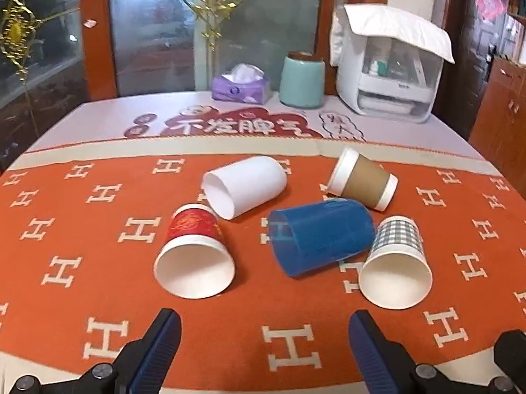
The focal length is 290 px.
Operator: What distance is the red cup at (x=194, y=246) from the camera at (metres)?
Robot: The depth is 0.246 metres.
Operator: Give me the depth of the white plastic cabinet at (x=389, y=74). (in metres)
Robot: Around 0.606 metres.
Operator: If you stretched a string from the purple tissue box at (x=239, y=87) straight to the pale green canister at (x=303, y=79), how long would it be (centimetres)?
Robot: About 15.8 centimetres apart.
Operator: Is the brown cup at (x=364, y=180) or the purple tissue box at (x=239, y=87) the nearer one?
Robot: The brown cup sits closer.
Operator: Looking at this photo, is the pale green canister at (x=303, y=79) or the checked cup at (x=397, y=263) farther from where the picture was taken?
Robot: The pale green canister, it's more distant.
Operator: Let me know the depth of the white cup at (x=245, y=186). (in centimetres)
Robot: About 34.1 centimetres from the camera.
